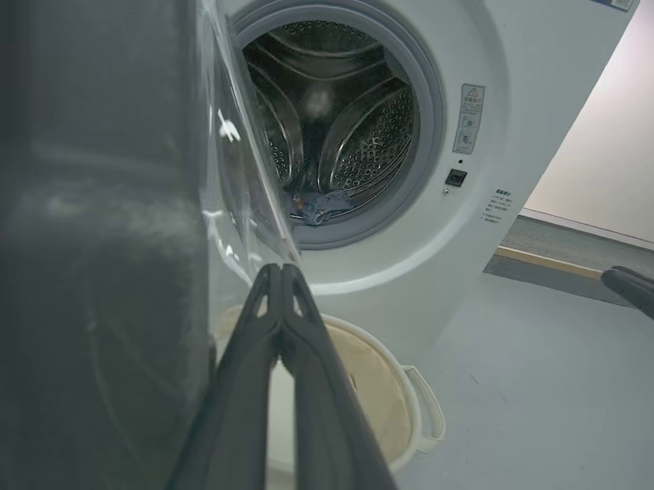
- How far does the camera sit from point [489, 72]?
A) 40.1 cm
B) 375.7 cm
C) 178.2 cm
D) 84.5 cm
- A
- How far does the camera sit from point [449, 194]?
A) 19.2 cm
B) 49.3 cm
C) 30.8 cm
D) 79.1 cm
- B
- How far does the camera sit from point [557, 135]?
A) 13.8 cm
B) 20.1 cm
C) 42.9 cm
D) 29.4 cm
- C
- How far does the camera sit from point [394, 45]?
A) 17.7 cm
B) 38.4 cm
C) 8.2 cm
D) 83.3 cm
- B
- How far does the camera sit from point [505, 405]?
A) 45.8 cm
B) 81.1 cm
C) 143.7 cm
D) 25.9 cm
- B
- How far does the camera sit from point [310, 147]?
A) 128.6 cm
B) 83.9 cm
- B
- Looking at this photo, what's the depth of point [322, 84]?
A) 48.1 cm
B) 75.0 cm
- B
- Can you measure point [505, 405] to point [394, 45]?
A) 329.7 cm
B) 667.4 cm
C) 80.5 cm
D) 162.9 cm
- C
